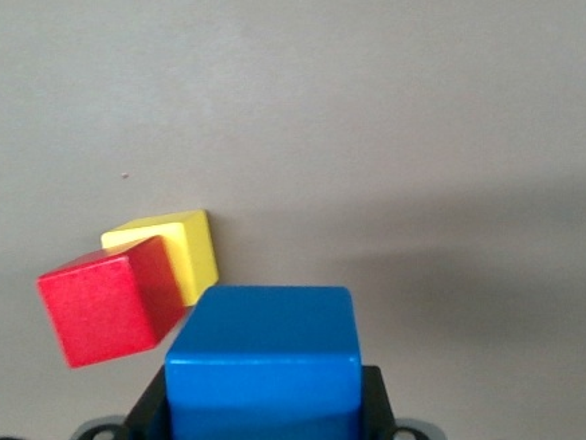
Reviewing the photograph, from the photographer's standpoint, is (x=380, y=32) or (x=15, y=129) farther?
(x=15, y=129)

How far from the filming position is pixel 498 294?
0.332 metres

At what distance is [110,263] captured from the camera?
0.833ft

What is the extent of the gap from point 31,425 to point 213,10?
1.054 ft

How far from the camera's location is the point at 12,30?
0.334m

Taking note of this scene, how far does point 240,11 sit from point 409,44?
0.347 ft

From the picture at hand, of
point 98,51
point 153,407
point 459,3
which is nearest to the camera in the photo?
point 153,407

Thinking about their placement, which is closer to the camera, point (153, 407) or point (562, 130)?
point (153, 407)

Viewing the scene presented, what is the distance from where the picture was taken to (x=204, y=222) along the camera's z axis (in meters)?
0.336

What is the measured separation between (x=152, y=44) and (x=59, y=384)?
0.808ft

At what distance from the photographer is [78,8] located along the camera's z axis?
1.073 feet

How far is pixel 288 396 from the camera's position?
13.0cm

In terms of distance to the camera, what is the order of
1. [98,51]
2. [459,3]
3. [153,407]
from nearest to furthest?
[153,407], [459,3], [98,51]

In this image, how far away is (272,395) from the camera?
0.427ft

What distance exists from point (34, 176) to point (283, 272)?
0.179 meters

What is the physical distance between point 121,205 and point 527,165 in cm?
26.3

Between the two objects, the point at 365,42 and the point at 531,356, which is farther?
the point at 531,356

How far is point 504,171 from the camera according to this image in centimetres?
31.8

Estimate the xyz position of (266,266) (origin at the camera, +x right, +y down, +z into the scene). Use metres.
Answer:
(-0.017, 0.030, 0.345)

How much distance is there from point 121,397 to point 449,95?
0.303 m

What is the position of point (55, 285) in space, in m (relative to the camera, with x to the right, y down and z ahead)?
(-0.116, 0.032, 0.258)

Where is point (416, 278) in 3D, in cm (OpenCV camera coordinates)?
(8.0, 3.8, 33.6)

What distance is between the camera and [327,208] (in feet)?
1.095
